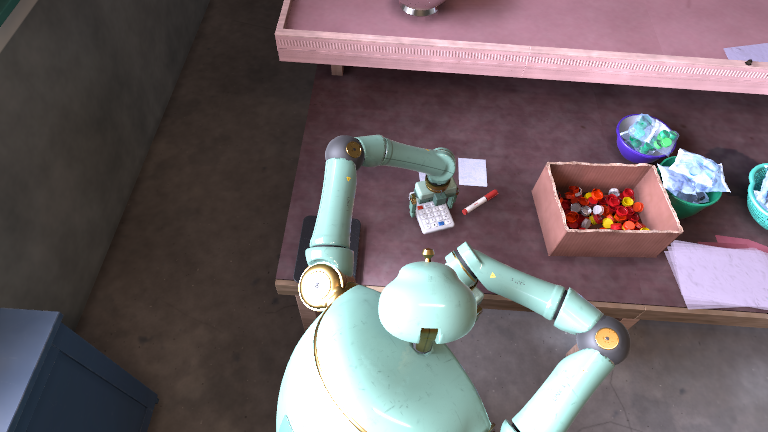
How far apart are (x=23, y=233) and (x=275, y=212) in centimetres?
94.5

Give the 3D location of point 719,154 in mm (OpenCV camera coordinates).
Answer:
(1131, -207, 1713)

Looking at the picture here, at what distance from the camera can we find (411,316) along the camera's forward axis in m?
0.822

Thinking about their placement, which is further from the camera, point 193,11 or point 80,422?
point 193,11

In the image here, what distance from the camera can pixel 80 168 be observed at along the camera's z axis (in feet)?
6.350

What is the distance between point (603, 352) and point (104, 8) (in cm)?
215.5

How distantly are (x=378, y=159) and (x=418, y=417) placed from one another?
0.602 metres

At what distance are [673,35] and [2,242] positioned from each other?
84.45 inches

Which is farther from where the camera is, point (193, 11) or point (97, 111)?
point (193, 11)

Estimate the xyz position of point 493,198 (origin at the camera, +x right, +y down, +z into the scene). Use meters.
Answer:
(0.340, -0.054, 1.578)

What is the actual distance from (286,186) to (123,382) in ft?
3.667

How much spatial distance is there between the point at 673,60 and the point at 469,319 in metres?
1.100

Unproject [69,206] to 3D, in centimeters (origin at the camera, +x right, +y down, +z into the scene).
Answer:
(-116.6, -3.5, 188.4)

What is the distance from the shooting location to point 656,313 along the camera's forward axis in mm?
1408

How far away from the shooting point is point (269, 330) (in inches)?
78.82

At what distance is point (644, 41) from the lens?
1517 millimetres

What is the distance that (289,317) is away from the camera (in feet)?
6.675

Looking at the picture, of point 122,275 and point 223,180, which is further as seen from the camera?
point 223,180

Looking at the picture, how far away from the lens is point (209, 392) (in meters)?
1.865

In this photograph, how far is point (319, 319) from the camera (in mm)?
966

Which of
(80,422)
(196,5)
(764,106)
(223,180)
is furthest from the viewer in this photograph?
(196,5)

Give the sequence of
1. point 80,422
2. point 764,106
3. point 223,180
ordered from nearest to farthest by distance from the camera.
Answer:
point 80,422 < point 764,106 < point 223,180

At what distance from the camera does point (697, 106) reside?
6.023ft
